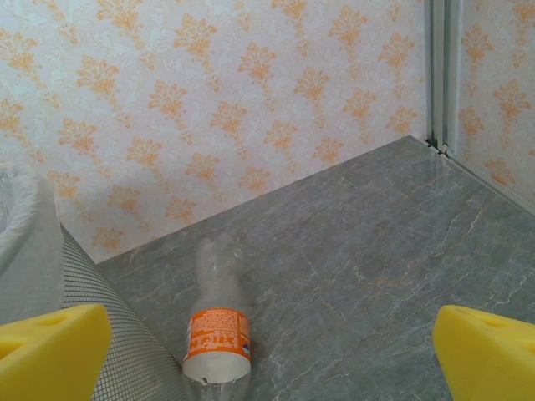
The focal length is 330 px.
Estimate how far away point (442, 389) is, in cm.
29.5
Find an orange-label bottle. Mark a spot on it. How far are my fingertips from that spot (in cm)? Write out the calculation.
Where the fingertips would meet: at (272, 320), depth: about 9.3 cm
Orange-label bottle: at (216, 329), depth: about 33.7 cm
Forward = object depth - fingertip depth = 33.7 - 9.3 = 24.4 cm
Right of the fingertips: about -5.7 cm
Down from the fingertips: about 10.1 cm
Distance = sqrt(forward^2 + right^2 + down^2) = sqrt(24.4^2 + (-5.7)^2 + 10.1^2) = 27.0 cm
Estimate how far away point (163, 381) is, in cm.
30.9
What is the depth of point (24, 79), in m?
0.43
